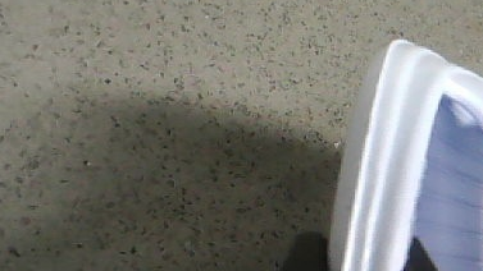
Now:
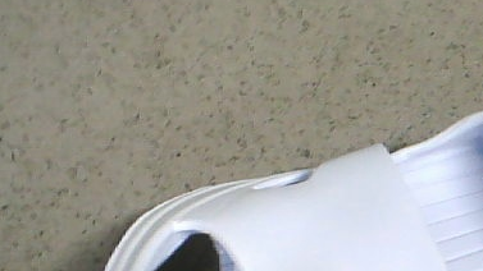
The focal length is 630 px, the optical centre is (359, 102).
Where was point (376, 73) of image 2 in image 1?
[318, 40]
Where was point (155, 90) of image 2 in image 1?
[90, 3]
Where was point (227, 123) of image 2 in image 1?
[164, 58]
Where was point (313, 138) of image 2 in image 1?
[250, 94]
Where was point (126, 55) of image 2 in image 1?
out of view
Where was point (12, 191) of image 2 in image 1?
out of view
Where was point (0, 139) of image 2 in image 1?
out of view
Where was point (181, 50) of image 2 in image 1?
out of view
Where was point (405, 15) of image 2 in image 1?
out of view
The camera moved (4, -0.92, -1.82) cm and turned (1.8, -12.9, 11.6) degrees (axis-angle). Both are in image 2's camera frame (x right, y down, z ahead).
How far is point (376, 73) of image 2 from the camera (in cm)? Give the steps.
In image 1: (318, 40)
Lens distortion: small
With the camera's turn undone = (318, 40) rotated by (-1.8, 12.9, -11.6) degrees = (450, 55)
Disparity in x = 450 − 376 = 74 px
Pixels from centre = 450 − 359 = 91 px
Depth = (focal length × move right − pixels from centre × move ahead) / disparity = (630 × 4 − 91 × (-1.82)) / 74 = (2520 − (-165.62)) / 74 = 2685.62 / 74 = 36.3 cm
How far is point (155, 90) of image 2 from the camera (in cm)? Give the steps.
In image 1: (90, 3)
Lens distortion: small
With the camera's turn undone = (90, 3) rotated by (-1.8, 12.9, -11.6) degrees = (234, 67)
Disparity in x = 234 − 155 = 79 px
Pixels from centre = 234 − 359 = -125 px
Depth = (focal length × move right − pixels from centre × move ahead) / disparity = (630 × 4 − (-125) × (-1.82)) / 79 = (2520 − 227.5) / 79 = 2292.5 / 79 = 29.0 cm
